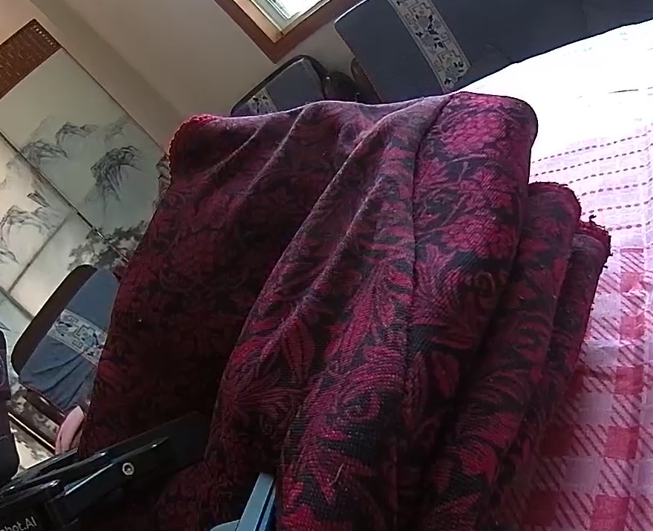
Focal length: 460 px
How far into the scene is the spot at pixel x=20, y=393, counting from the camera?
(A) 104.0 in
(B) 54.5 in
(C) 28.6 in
(B)
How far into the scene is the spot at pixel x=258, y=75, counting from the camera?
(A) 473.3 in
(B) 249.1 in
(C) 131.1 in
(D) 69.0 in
(D)
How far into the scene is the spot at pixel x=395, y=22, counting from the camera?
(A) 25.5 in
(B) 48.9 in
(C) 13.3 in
(B)
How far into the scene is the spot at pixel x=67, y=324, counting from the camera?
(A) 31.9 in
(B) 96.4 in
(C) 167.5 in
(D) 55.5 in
(D)
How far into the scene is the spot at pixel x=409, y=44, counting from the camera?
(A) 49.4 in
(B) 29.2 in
(A)
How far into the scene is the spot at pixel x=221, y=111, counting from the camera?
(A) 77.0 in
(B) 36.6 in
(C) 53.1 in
(A)
